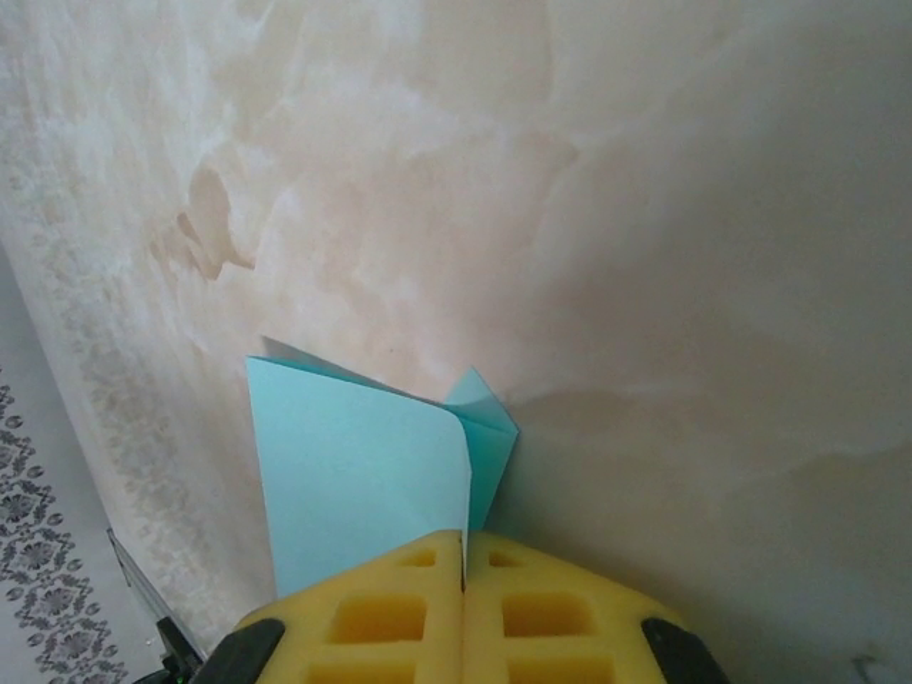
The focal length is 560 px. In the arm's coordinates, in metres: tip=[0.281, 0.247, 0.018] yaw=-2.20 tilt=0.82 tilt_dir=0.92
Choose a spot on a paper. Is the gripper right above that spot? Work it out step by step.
Paper: at (372, 466)
Where the gripper would land: (492, 536)
Gap right in the picture ≈ -0.031 m
Gap up in the picture ≈ 0.000 m
Picture right, in the arm's axes = (cos(yaw), sin(yaw)) = (cos(-2.20), sin(-2.20)) = (-0.589, -0.808)
Picture up, in the arm's axes = (-sin(yaw), cos(yaw)) = (0.808, -0.589)
Move = gap right × picture right + gap up × picture up = -0.031 × (-0.589, -0.808) + 0.000 × (0.808, -0.589) = (0.018, 0.025) m
New position = tip + move = (0.281, 0.247) + (0.018, 0.025) = (0.299, 0.272) m
Length of the move = √(0.018² + 0.025²) = 0.031 m
Lined up (within 0.02 m)? 0.031 ≥ 0.02, so no
